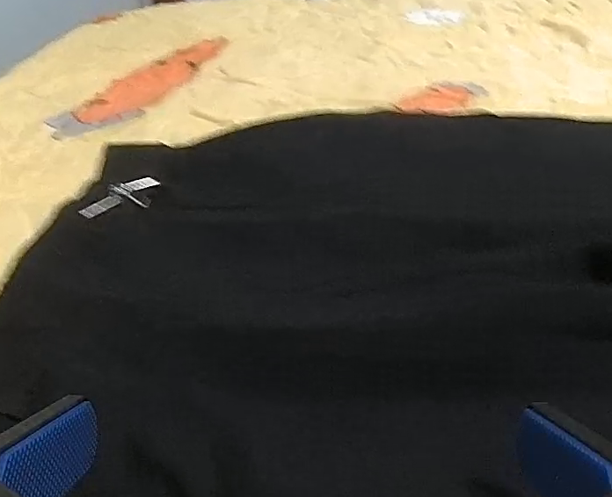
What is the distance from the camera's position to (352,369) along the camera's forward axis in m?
0.223

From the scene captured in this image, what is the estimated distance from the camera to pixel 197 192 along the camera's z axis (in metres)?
0.345

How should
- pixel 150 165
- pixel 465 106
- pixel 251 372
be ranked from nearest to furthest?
pixel 251 372 → pixel 150 165 → pixel 465 106

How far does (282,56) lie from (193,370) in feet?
1.271

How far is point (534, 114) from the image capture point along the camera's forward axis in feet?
1.241

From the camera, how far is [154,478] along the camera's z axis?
0.199 metres

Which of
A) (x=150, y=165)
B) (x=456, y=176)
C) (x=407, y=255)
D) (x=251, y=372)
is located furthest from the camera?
(x=150, y=165)

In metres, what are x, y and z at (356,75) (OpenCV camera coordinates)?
(0.039, -0.135, 0.499)

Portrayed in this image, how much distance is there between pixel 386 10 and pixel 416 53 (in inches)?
5.98

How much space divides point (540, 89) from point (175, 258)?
0.949 ft

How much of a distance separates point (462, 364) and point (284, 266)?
9.5 centimetres

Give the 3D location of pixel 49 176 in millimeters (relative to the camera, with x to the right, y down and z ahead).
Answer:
(-171, -48, 415)

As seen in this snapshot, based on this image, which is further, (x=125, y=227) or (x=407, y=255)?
(x=125, y=227)

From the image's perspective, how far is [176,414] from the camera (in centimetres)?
22.0

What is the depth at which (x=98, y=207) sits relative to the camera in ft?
1.144

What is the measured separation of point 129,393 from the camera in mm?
230

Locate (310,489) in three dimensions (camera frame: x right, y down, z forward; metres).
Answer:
(0.001, 0.072, 0.189)

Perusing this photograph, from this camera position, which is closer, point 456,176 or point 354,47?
point 456,176

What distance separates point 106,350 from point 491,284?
0.490 ft

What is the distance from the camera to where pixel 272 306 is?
0.257 m

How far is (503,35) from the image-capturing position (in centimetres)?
55.1

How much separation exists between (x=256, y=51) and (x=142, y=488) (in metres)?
0.468
